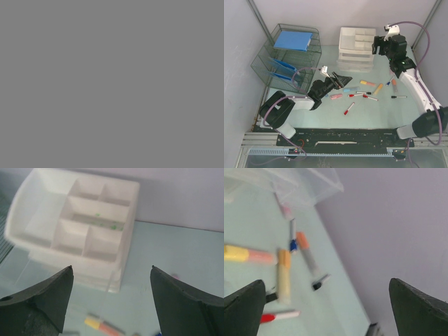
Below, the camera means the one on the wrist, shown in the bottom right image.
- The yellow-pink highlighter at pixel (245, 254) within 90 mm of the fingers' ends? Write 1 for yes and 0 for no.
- 0
